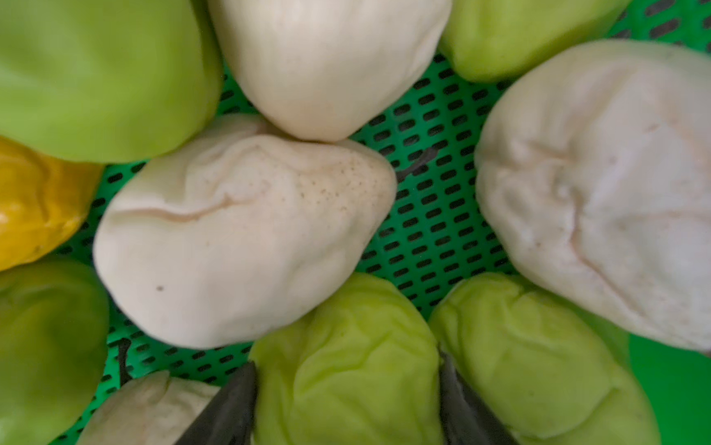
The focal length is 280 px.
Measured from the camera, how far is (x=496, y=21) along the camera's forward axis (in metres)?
0.077

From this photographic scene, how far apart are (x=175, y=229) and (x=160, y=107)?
25mm

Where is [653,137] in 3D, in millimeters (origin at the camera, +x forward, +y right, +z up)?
(65, 67, 18)

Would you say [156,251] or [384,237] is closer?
[156,251]

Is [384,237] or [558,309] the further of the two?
[384,237]

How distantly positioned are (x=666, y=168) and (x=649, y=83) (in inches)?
0.72

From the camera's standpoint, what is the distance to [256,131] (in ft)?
0.252

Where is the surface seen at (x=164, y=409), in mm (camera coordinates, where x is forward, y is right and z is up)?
(102, -72, -65)

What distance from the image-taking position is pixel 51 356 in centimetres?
8.5

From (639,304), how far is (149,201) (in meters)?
0.128

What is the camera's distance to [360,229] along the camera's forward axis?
8.3cm

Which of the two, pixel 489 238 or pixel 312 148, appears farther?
pixel 489 238

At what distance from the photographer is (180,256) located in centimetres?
6.3

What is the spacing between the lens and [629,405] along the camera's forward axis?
0.260 ft

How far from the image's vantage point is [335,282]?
83 mm

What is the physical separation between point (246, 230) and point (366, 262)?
2.82 inches

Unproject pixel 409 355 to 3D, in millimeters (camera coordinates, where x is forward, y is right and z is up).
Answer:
(80, 15, -35)

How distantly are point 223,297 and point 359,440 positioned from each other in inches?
1.88

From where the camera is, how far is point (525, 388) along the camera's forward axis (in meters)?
0.083

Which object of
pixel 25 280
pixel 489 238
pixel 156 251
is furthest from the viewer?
pixel 489 238

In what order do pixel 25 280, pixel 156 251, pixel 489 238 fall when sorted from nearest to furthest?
1. pixel 156 251
2. pixel 25 280
3. pixel 489 238

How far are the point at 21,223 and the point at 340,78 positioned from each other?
3.77 inches

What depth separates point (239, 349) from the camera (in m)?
0.129
